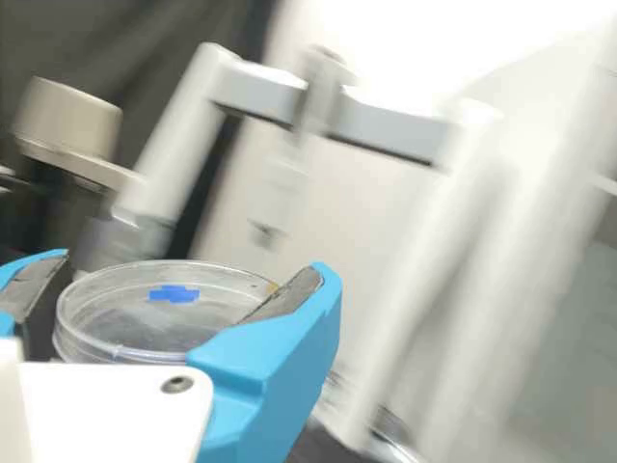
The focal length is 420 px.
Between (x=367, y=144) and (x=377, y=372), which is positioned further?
(x=367, y=144)

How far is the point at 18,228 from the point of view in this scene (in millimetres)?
503

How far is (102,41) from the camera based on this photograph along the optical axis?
3.220 feet

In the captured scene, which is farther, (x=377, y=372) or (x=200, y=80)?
(x=200, y=80)

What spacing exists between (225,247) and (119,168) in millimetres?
849

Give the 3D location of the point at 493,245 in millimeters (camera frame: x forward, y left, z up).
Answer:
(319, -136, -11)

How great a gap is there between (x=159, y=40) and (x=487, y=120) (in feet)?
3.22

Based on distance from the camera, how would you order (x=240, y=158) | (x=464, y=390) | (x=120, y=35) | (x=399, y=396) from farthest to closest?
(x=240, y=158) → (x=120, y=35) → (x=399, y=396) → (x=464, y=390)

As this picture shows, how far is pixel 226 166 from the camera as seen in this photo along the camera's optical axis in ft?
4.16

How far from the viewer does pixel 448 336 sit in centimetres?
32.0

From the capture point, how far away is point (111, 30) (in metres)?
0.98

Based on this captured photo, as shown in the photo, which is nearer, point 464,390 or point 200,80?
point 464,390

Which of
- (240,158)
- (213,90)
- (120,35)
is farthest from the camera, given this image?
(240,158)

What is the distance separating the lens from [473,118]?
33.4 cm

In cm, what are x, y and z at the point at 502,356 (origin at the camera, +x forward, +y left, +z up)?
(31.0, -13.9, -9.2)

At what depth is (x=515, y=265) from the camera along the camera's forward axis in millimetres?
302

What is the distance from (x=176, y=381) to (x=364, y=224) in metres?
0.96

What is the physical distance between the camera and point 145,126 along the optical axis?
1115 millimetres

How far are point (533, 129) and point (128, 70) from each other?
0.99 metres

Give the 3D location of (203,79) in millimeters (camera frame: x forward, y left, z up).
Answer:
(441, 113, 159)

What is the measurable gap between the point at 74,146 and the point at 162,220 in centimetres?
14.2

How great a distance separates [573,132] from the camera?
30.2 centimetres

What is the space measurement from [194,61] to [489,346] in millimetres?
1089
